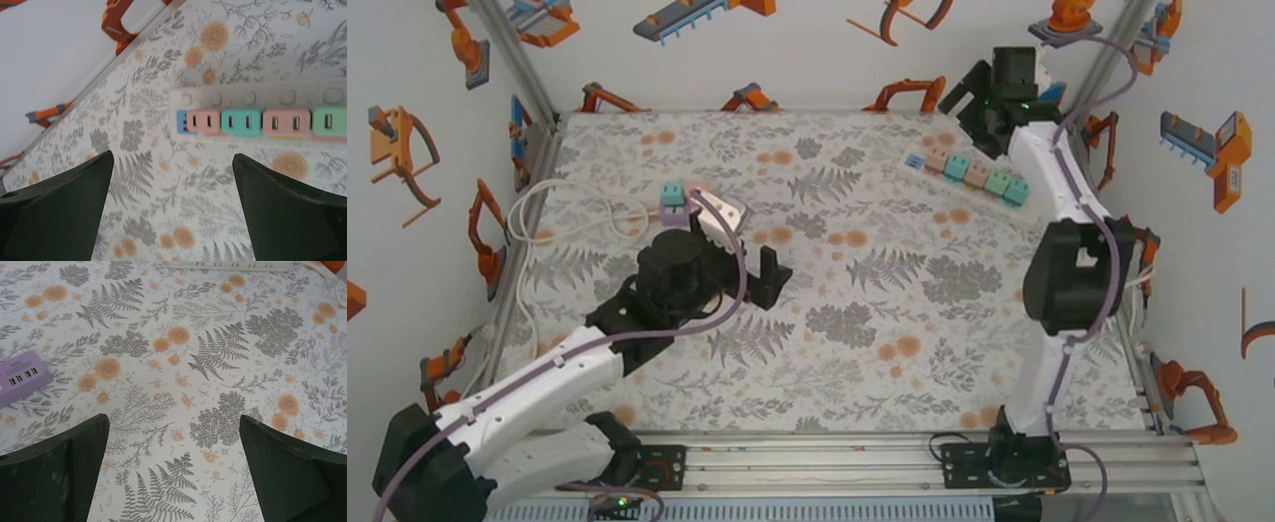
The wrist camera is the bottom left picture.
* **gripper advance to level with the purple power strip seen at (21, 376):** 5.1 in
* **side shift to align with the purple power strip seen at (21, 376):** Left 8.7 in
